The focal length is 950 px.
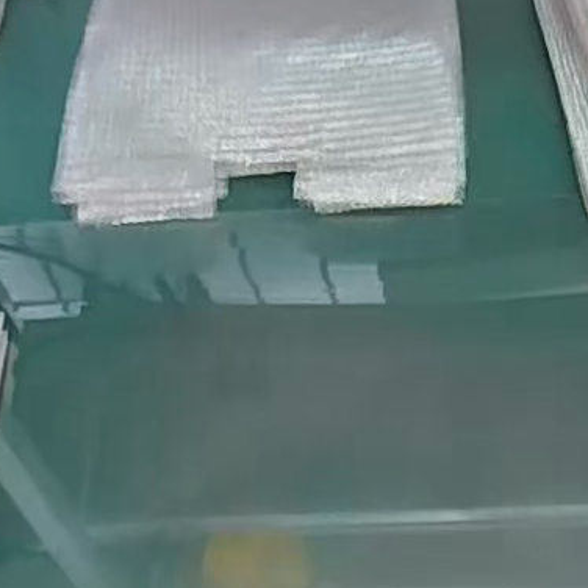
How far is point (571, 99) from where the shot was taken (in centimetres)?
73.9

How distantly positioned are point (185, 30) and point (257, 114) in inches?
3.87

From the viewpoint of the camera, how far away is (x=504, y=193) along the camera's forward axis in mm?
1268

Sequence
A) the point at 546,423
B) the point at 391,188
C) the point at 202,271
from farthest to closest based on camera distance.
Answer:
the point at 202,271 > the point at 546,423 > the point at 391,188

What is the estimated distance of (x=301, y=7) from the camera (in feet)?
2.505

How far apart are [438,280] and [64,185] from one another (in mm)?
750

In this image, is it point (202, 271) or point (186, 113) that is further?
point (202, 271)

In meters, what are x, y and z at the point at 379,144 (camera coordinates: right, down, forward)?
(0.060, -0.104, 0.683)

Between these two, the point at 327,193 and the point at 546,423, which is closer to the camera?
the point at 327,193

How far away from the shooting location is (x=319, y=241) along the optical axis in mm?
1309

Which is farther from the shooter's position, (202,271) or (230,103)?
(202,271)

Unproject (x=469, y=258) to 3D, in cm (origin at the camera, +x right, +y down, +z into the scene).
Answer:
(24.1, -4.7, 130.8)

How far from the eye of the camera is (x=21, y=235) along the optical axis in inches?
45.57

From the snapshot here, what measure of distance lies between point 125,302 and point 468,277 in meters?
0.494

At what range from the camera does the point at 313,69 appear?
2.378 feet

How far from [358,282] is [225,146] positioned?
667 millimetres

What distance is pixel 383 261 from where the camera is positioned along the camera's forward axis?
133.8 centimetres

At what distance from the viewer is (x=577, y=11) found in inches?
30.34

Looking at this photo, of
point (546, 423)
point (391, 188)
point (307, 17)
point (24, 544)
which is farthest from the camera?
point (546, 423)

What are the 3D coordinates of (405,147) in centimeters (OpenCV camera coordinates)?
(7.9, -10.1, 67.8)

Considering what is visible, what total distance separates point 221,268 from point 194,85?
579 mm

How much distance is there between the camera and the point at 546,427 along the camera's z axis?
3.563 ft

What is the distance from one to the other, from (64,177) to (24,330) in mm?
474
